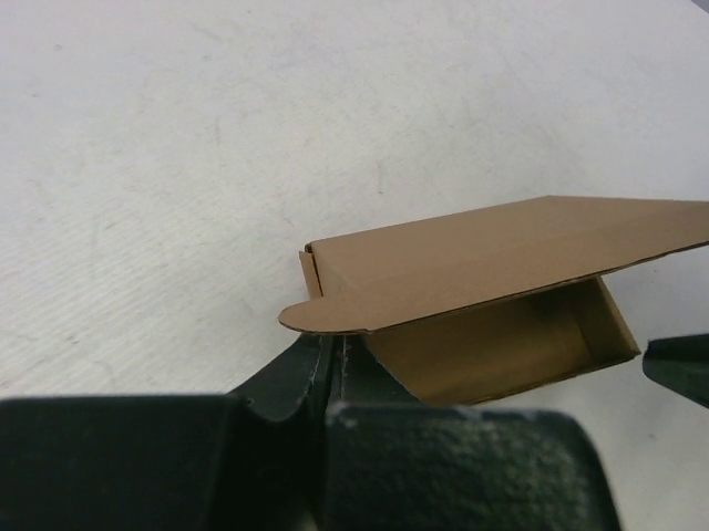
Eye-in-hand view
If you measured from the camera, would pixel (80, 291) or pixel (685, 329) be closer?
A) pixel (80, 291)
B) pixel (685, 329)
A
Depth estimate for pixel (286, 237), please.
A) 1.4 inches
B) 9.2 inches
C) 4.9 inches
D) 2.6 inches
B
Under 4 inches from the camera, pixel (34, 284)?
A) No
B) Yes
A
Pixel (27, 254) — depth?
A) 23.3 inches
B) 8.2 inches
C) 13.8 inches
B
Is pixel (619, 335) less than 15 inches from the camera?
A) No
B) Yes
B
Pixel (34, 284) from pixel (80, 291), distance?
0.8 inches
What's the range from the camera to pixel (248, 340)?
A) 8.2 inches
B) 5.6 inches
A
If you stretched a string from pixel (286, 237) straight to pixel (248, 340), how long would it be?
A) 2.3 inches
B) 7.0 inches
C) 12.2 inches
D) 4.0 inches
A
